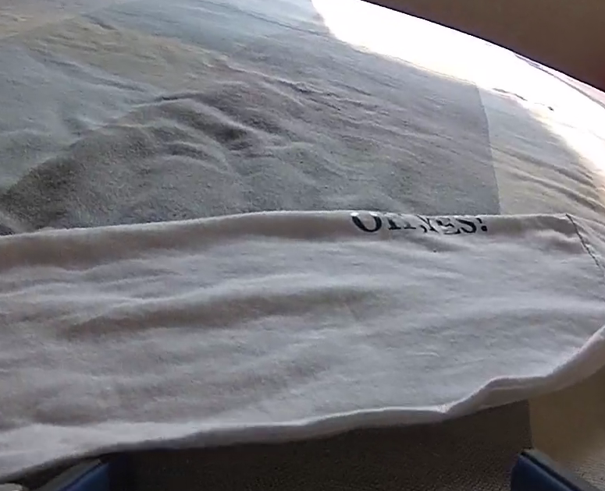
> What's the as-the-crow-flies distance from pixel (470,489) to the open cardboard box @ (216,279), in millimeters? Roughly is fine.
There isn't an open cardboard box in this view.
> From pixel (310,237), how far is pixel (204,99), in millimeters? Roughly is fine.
182 mm
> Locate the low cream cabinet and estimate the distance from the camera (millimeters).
I don't see the low cream cabinet anywhere in the frame.
